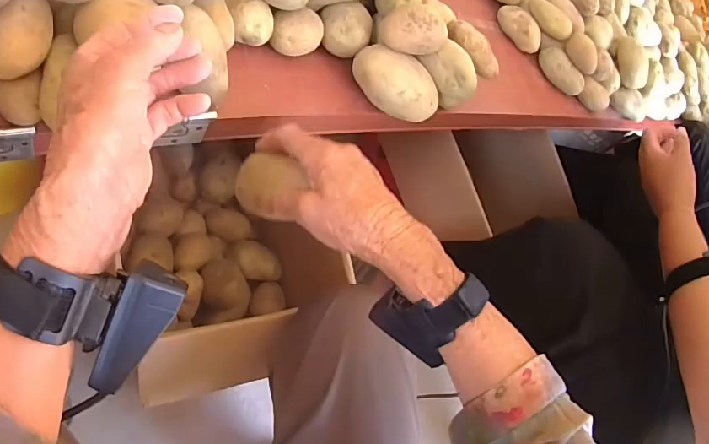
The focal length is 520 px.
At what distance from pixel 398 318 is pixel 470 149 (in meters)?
0.679

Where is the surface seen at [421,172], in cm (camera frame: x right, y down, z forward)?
(11.2, -8.1, 85.8)

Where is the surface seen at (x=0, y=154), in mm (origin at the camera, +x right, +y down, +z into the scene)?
(-274, -55, 336)

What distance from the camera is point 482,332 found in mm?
339

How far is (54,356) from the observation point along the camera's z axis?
20.7 centimetres

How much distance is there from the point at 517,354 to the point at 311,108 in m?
0.287

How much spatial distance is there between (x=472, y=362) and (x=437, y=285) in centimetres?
5.8

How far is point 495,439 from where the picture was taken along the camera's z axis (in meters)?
0.327

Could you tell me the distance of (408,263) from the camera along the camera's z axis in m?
0.349

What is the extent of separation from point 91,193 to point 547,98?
0.673 m

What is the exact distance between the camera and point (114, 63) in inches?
8.71

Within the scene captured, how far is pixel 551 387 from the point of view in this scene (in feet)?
1.064

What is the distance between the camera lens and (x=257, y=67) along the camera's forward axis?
469 millimetres

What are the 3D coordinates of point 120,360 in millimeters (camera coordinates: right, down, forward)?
(-115, 71, 235)

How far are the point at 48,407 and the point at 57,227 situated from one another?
0.298ft

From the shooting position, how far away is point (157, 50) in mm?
246

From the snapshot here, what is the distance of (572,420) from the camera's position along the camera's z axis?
1.025 ft
